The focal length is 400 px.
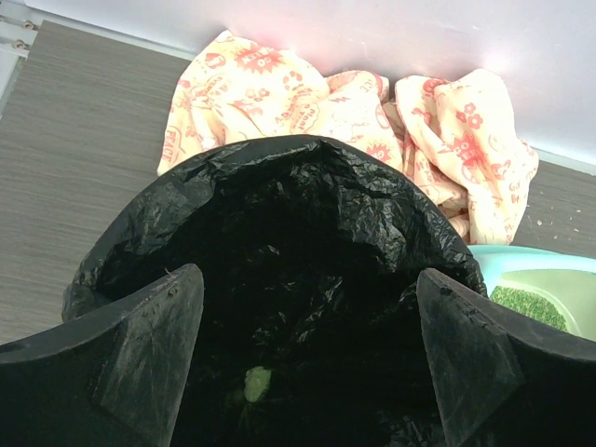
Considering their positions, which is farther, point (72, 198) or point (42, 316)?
point (72, 198)

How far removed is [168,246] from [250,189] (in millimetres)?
65

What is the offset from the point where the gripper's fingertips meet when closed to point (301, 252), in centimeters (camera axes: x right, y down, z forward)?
(-0.1, 0.7, 19.9)

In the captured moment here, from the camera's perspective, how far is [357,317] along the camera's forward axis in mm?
344

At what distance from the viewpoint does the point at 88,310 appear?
0.600 feet

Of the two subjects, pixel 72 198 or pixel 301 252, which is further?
pixel 72 198

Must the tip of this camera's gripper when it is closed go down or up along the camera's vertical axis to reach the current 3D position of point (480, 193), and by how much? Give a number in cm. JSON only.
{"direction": "up", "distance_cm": 5.3}

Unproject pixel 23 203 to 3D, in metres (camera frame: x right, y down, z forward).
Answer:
(-0.288, -0.021, 0.433)

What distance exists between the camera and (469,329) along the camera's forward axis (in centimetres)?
9.5

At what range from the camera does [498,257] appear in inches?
14.30

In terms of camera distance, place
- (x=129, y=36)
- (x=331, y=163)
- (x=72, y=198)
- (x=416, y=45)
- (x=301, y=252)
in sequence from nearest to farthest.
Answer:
(x=331, y=163)
(x=301, y=252)
(x=72, y=198)
(x=416, y=45)
(x=129, y=36)

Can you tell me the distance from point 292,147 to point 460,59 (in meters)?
0.365

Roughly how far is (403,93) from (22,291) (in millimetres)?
474

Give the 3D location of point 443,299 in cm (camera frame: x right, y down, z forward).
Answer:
(4.2, 2.2, 11.3)

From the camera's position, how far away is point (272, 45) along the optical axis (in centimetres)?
50.9

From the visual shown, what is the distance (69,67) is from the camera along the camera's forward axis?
1.588 ft

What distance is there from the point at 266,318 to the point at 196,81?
0.982 feet

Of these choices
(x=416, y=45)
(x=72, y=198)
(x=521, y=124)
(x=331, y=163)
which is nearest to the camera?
(x=331, y=163)

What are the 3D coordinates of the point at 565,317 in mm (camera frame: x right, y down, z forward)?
(361, 126, 521)

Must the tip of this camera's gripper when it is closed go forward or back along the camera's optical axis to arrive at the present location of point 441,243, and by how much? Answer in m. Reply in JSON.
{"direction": "forward", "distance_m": 0.086}

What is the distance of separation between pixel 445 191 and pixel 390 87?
7.09 inches

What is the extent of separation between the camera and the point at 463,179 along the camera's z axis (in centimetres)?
44.0

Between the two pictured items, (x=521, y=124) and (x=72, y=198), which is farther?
(x=521, y=124)

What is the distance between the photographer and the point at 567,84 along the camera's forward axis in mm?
494

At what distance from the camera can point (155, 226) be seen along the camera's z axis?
20.5cm

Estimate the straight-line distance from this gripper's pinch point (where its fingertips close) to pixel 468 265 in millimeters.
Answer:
127
